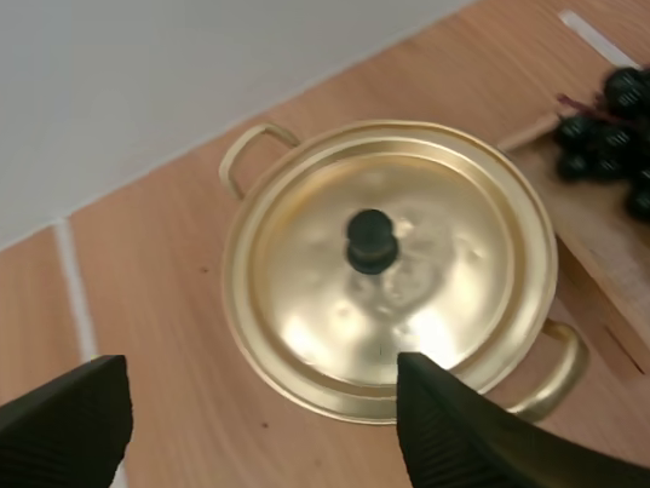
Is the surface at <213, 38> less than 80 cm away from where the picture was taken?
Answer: Yep.
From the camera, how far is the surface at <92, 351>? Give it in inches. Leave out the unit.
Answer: 13.4
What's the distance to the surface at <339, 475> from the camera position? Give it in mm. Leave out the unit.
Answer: 271
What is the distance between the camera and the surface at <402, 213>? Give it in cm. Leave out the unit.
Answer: 25.2
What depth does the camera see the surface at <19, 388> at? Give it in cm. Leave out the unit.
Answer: 33.9
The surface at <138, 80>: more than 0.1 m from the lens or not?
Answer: Yep.
